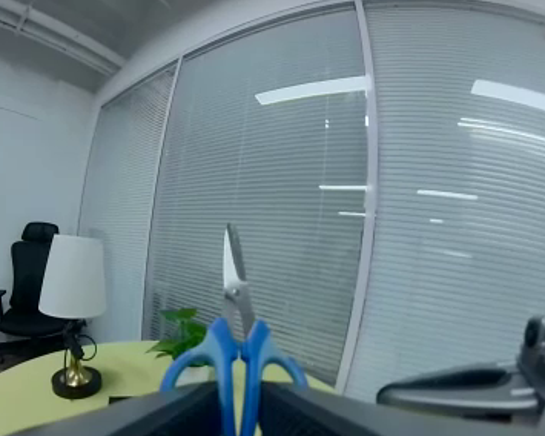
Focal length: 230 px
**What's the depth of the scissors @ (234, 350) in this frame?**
10.2 centimeters.

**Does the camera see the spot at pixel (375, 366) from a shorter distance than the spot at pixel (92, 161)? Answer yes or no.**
Yes.

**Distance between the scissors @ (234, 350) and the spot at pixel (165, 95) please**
That's roughly 171.0 centimeters.

